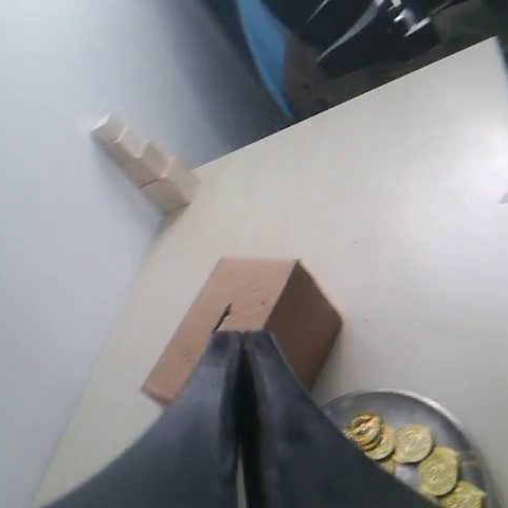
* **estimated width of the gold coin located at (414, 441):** 3.2cm.
